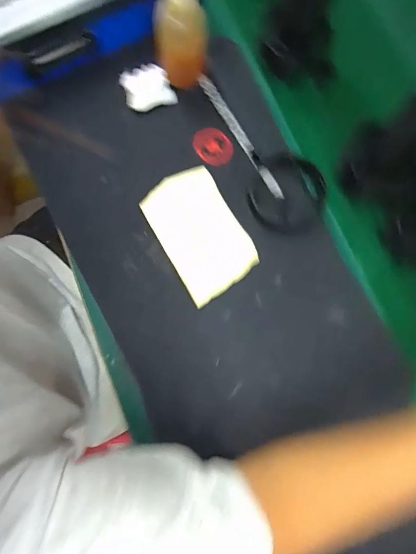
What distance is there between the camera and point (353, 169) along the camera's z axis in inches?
18.66

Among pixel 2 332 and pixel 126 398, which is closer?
pixel 2 332

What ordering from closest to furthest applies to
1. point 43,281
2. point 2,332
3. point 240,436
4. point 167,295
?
point 2,332, point 240,436, point 167,295, point 43,281

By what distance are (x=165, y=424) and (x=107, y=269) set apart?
206mm

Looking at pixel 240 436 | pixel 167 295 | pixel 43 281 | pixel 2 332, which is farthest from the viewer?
pixel 43 281

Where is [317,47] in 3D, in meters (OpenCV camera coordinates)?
(0.159, -0.334, 0.521)

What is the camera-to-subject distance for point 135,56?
50.5 centimetres

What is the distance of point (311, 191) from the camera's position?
1.566 feet

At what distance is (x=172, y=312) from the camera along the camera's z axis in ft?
1.482

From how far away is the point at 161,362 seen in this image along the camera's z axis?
0.442 meters

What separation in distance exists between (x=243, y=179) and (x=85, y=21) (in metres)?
0.305

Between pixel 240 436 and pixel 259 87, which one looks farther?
pixel 259 87

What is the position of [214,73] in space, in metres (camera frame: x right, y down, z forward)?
(0.011, -0.314, 0.552)

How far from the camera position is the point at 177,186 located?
0.479 meters

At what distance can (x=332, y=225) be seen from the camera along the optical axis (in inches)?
19.23

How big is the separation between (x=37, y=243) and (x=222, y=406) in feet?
1.421

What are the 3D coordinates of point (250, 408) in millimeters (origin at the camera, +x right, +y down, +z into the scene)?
(50, 154, 420)

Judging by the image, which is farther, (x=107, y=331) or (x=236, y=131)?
(x=236, y=131)

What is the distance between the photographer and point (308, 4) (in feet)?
1.653

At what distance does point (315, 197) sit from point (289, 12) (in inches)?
11.20

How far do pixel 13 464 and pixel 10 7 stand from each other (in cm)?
56.4

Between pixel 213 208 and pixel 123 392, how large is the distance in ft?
0.853

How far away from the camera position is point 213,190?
0.477 meters
